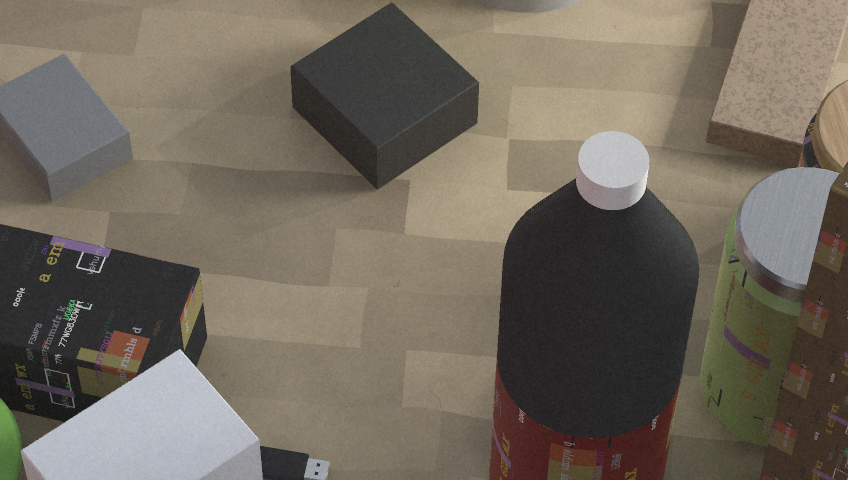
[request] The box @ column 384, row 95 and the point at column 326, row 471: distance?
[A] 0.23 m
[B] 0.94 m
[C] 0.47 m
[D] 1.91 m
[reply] A
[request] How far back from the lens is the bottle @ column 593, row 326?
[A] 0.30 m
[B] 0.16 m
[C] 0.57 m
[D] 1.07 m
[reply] D
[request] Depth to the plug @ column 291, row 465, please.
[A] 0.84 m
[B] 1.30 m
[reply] B
